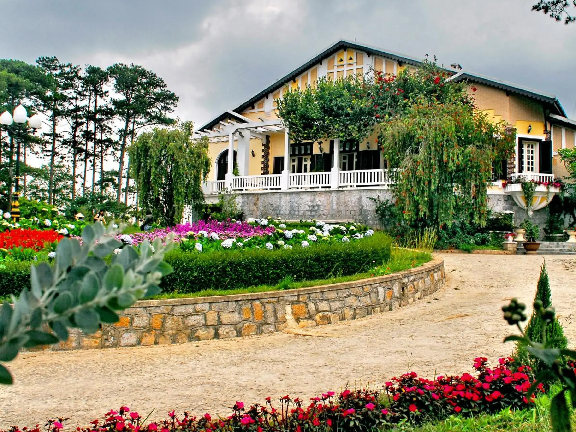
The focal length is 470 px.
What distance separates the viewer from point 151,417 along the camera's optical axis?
3570 mm

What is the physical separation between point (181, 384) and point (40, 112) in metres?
27.3

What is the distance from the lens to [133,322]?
551 centimetres

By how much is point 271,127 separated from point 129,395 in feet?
58.3

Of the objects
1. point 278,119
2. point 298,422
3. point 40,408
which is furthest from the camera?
point 278,119

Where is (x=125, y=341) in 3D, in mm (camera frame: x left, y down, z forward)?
(1876, 1453, 5485)

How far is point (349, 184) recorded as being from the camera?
17734mm

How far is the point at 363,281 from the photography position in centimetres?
689

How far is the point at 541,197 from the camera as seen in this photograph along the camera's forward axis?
17.4m

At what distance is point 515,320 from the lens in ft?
3.62

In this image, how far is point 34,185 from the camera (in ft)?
94.3

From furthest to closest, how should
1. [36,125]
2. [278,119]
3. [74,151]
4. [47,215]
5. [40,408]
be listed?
[74,151] > [278,119] > [47,215] > [36,125] > [40,408]

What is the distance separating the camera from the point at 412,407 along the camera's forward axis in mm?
3007

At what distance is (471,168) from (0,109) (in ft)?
68.7

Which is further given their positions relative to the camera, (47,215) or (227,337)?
(47,215)

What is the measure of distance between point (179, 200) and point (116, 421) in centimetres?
1076

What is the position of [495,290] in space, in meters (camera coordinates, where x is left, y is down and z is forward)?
(-3.88, 1.40, 8.60)

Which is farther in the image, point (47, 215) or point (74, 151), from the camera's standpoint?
point (74, 151)

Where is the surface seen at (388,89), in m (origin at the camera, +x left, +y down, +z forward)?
(-3.86, -4.89, 17.90)

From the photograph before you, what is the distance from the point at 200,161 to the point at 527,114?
45.3 ft

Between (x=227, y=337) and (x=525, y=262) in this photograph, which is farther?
(x=525, y=262)

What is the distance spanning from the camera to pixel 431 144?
13.8m

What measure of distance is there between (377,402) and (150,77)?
2947cm
